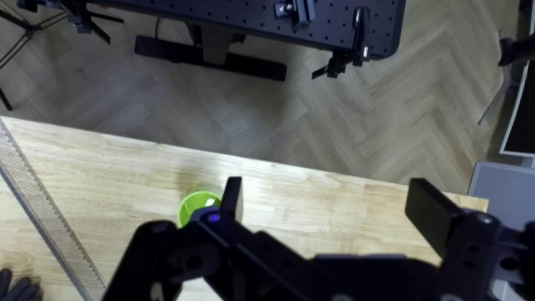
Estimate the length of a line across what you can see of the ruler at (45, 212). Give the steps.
Actual size ≈ 4.9 cm
Endpoints: (32, 221), (56, 206)
Size in the image = √((56 - 32)² + (221 - 206)²) = 28 px
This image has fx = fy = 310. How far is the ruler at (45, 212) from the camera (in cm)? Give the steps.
Depth = focal length · actual size / size in the image = 310 · 4.9 / 28 = 54.2 cm
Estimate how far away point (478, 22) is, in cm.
154.3
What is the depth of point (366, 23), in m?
0.582
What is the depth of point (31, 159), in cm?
54.9
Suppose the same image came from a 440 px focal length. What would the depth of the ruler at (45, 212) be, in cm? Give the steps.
Depth = focal length · actual size / size in the image = 440 · 4.9 / 28 = 77.0 cm
